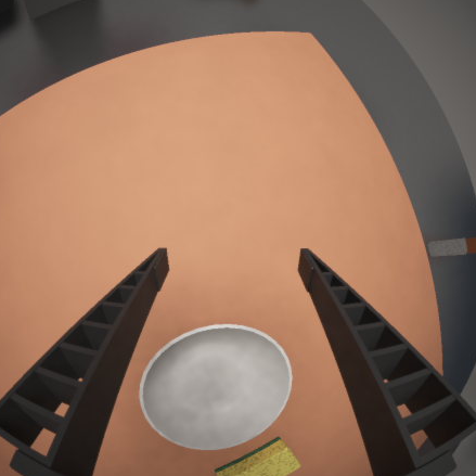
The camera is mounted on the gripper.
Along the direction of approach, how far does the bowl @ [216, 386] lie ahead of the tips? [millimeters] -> 23mm
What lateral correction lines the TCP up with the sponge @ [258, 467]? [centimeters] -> Right by 2.9cm
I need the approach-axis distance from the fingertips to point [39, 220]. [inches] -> 2.3in
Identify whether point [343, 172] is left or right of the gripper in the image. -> Right
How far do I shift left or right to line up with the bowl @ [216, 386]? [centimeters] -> Left by 1.9cm
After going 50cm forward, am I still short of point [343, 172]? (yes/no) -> No
